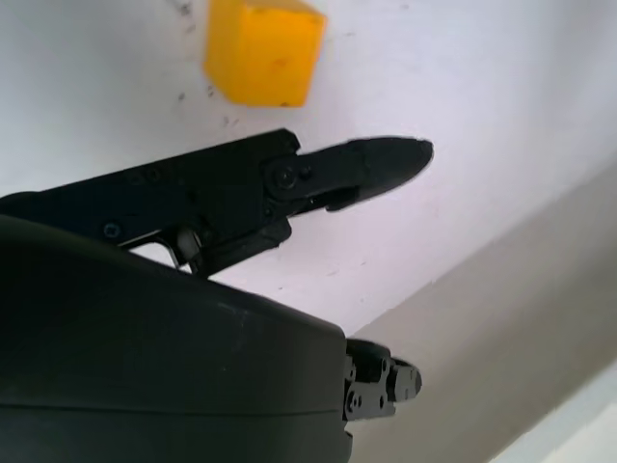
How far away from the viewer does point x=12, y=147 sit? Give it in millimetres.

That's 201 millimetres.

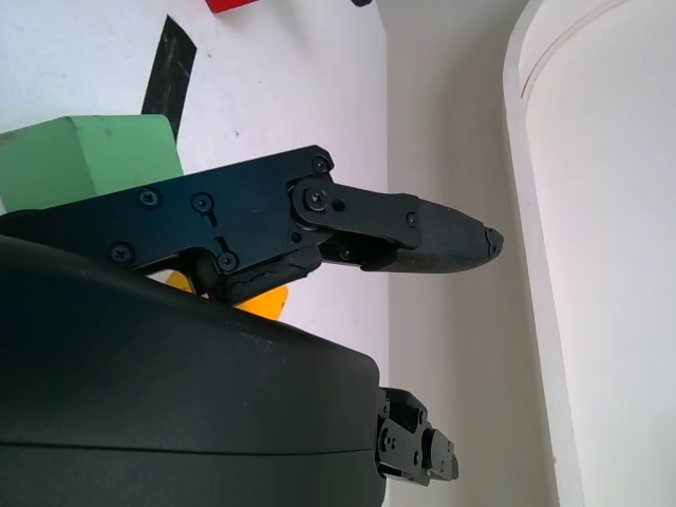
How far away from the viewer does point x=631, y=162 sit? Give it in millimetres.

That's 608 millimetres.

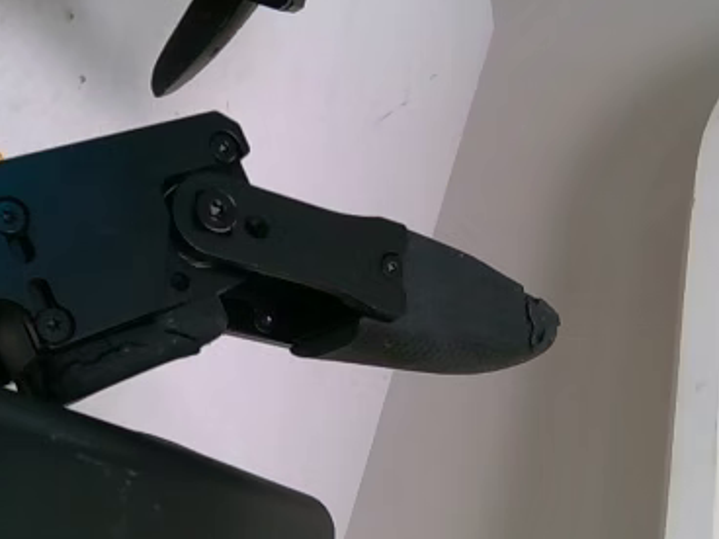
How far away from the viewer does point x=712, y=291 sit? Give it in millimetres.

That's 632 millimetres.

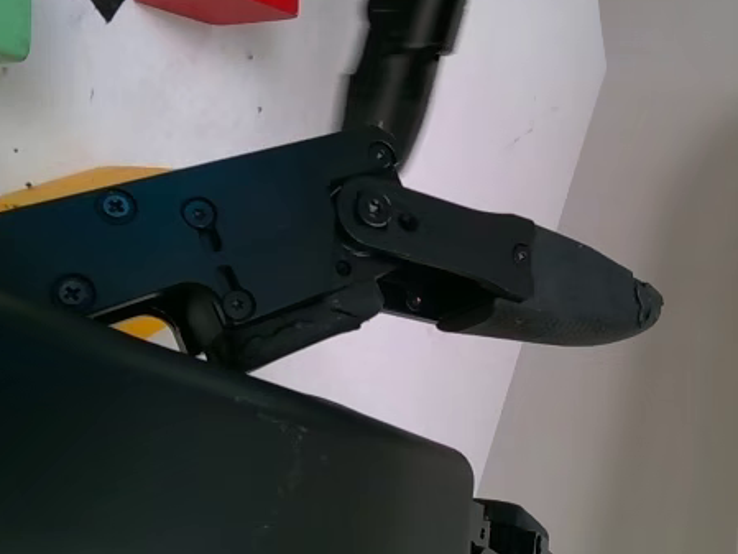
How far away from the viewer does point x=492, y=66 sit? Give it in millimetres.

That's 547 millimetres.

